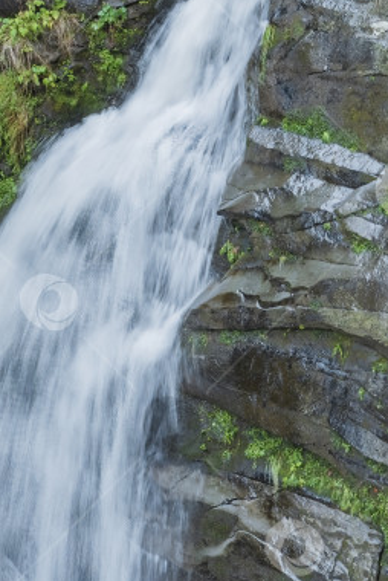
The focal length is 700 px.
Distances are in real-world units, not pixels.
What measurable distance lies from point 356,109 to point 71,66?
2969mm

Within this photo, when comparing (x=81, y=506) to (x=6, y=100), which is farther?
(x=6, y=100)

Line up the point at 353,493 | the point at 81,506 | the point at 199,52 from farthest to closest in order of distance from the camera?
1. the point at 199,52
2. the point at 81,506
3. the point at 353,493

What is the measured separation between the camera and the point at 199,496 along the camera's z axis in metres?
4.42

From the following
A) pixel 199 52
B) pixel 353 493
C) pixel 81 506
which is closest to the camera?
pixel 353 493

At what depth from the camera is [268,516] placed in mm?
4184

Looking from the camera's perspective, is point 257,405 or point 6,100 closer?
point 257,405

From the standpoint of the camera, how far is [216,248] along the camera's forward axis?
4809mm

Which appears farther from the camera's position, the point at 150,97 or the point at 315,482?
the point at 150,97

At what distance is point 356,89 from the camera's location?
14.4 ft

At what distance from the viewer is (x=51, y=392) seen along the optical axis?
5085 millimetres

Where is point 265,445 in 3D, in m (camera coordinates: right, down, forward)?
(0.41, 0.89, 4.28)

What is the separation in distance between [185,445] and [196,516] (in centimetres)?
41

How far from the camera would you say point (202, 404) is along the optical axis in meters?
4.52

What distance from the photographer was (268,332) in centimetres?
422

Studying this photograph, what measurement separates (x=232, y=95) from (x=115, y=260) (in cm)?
161

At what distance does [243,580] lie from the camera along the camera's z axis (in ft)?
14.0

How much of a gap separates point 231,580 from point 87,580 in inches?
38.1

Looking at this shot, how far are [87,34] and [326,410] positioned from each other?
13.5 feet

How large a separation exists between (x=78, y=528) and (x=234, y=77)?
3526 millimetres

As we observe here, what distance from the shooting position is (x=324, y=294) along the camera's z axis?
13.4 feet

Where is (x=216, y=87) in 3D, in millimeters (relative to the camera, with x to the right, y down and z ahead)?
(184, -1657, 5620)

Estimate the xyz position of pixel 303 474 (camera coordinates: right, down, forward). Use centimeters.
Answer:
(60, 102, 415)
